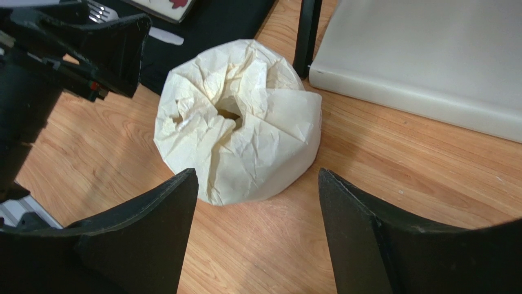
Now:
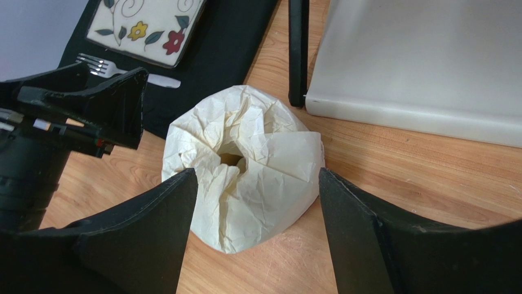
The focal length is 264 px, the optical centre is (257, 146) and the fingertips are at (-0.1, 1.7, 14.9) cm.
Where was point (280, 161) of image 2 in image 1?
[278, 118]
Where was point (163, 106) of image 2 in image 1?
[163, 62]
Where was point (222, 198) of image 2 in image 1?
[214, 149]
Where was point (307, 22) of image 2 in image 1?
out of view
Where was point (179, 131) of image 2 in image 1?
[179, 78]
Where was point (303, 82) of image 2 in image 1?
[309, 53]
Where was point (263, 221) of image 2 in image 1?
[253, 176]
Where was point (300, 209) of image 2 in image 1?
[291, 174]
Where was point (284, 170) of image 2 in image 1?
[280, 126]
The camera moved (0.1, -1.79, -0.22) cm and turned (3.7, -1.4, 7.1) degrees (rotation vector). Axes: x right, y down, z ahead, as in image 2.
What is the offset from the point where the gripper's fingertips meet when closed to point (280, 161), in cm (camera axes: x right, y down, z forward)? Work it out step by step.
Same point in image 1: (278, 118)
Lens distortion: small
Without the rotation = (278, 118) rotated by (-3.7, 1.4, -7.1) degrees = (282, 132)
Shift in y = 132 − 161 = -29 px
Pixels from centre = 132 − 146 = -14 px
Depth = (focal length × move down − pixels from centre × move ahead) ÷ shift = (264 × (-1.79) − (-14) × (-0.22)) ÷ (-29) = (-472.56 − 3.08) ÷ (-29) = -475.64 ÷ (-29) = 16.4 cm
Right of the camera = (x − centre x) × depth ÷ focal length = (280 − 257) × 16.4 ÷ 264 = 1.4 cm
Down from the camera = (y − centre y) × depth ÷ focal length = (161 − 146) × 16.4 ÷ 264 = 0.9 cm
From the fingertips = (right, down, depth) − fingertips = (1.4, 0.9, 16.4) − (-0.1, 1.7, 14.9) = (1.5, -0.8, 1.5) cm
Between the fingers? maybe
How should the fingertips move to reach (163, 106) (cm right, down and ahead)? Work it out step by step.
Same point in image 1: (163, 62)
Lens distortion: small
Without the rotation = (163, 62) rotated by (-3.7, 1.4, -7.1) degrees = (163, 92)
Shift in y = 92 − 106 = -14 px
Pixels from centre = 92 − 146 = -54 px
Depth = (focal length × move down − pixels from centre × move ahead) ÷ shift = (264 × (-1.79) − (-54) × (-0.22)) ÷ (-14) = (-472.56 − 11.88) ÷ (-14) = -484.44 ÷ (-14) = 34.6 cm
Right of the camera = (x − centre x) × depth ÷ focal length = (163 − 257) × 34.6 ÷ 264 = -12.3 cm
Down from the camera = (y − centre y) × depth ÷ focal length = (106 − 146) × 34.6 ÷ 264 = -5.2 cm
From the fingertips = (right, down, depth) − fingertips = (-12.3, -5.2, 34.6) − (-0.1, 1.7, 14.9) = (-12.2, -6.9, 19.7) cm
Between the fingers? no
